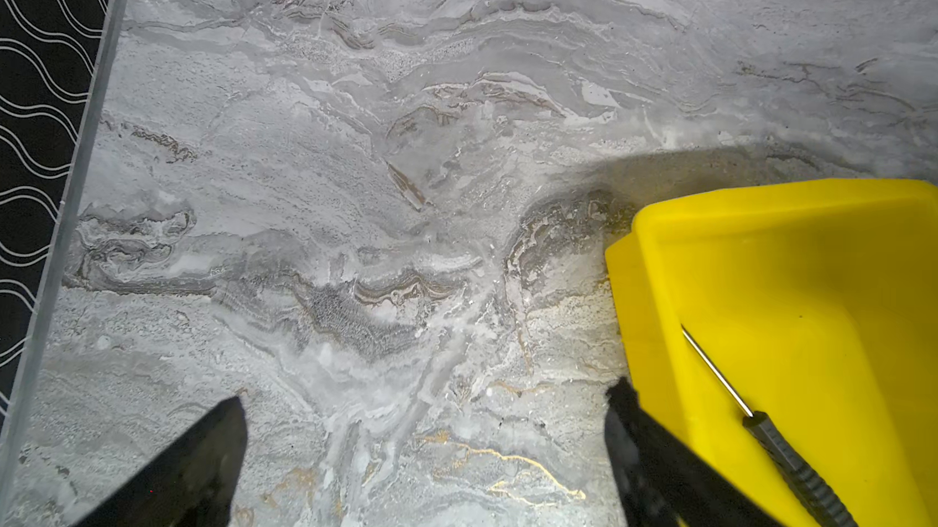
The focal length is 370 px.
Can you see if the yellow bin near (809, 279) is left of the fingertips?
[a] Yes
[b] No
[b]

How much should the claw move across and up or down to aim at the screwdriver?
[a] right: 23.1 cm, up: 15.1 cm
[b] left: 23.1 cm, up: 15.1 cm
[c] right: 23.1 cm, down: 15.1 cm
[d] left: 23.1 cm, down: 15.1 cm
[c]

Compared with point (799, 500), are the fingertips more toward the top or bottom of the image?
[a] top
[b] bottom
[a]

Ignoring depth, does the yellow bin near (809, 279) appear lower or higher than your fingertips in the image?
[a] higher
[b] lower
[a]

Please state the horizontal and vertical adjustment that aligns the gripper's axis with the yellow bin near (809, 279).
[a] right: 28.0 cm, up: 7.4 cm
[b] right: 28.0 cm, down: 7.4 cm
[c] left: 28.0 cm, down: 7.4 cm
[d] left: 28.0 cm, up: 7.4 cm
[b]

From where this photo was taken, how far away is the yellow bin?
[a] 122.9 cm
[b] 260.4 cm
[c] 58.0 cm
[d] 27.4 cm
[d]

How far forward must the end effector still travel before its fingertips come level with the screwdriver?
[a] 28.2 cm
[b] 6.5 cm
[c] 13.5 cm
[b]

